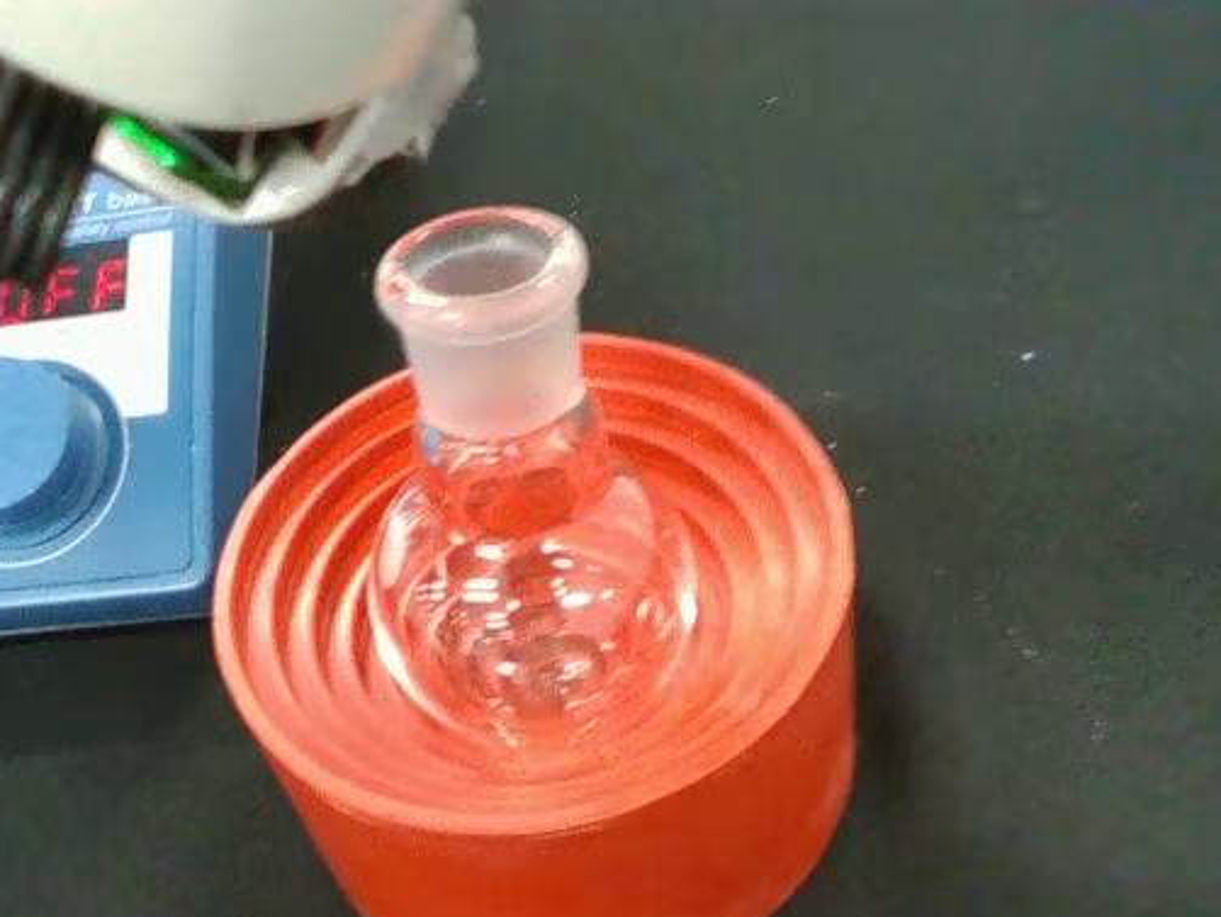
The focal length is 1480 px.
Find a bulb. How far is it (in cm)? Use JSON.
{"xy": [531, 577], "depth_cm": 20.6}
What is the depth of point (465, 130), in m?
0.367
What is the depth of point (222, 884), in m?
0.246
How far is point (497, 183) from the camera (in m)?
0.351
